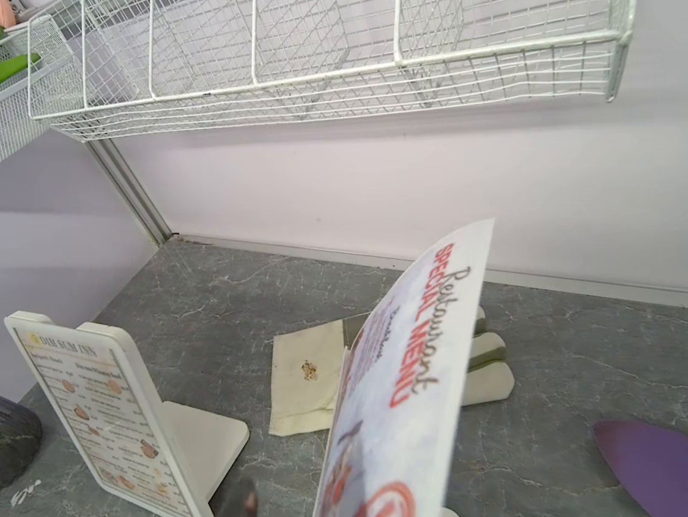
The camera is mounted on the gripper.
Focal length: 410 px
the spot at pixel (148, 282) observed depth: 702 mm
the purple spatula at pixel (685, 491) observed depth: 310 mm
the spot at pixel (266, 501) observed depth: 385 mm
the spot at pixel (250, 214) observed depth: 664 mm
the spot at pixel (263, 217) observed depth: 651 mm
the spot at pixel (422, 511) observed depth: 65 mm
extra depth of the spot at pixel (19, 112) over the spot at pixel (361, 516): 407 mm
point-to-point distance the spot at pixel (19, 112)–the spot at pixel (266, 501): 517 mm
